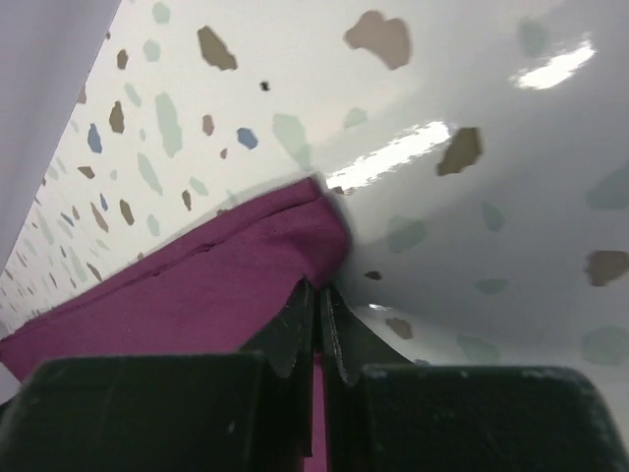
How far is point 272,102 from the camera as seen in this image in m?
0.129

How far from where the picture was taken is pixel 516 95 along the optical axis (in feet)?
0.291

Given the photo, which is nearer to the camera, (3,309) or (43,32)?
(43,32)

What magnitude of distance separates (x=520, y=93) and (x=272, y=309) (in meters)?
0.124

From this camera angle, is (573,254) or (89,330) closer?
(573,254)

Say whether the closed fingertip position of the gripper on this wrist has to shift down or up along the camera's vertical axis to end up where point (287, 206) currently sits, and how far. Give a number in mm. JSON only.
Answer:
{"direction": "up", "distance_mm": 31}

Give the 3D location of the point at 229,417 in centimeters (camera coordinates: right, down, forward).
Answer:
(-0.8, 1.6, 3.4)

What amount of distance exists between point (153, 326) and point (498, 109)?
0.780 feet

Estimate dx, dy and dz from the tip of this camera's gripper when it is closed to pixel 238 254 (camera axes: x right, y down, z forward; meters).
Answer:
(-0.035, -0.013, 0.018)

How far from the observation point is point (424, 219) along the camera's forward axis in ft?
0.379

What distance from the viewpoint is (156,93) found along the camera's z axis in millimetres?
161

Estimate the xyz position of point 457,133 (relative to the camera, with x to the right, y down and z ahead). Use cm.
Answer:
(3.5, -2.8, 10.0)

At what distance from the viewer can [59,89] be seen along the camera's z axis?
0.675ft

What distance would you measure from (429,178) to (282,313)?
0.184 feet

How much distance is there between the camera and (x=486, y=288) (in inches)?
4.48

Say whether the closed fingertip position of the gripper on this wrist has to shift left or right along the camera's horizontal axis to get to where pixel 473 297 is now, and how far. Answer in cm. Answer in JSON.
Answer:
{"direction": "right", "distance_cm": 4.7}

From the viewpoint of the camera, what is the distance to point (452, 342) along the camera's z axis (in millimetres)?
129

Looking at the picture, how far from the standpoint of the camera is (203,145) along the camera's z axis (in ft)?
0.517

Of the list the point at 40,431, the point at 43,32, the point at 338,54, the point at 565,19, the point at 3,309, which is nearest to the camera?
the point at 40,431

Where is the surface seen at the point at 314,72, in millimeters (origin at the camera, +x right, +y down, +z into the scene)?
(-2, -51, 115)

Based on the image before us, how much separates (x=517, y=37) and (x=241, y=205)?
109mm

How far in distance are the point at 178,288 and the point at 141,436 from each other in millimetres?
193

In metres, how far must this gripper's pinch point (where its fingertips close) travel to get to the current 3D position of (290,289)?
0.014

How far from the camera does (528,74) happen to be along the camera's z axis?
3.37 inches

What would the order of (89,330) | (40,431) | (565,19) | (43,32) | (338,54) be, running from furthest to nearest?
(89,330), (43,32), (338,54), (565,19), (40,431)

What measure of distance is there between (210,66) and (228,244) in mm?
71

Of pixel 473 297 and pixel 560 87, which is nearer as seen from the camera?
pixel 560 87
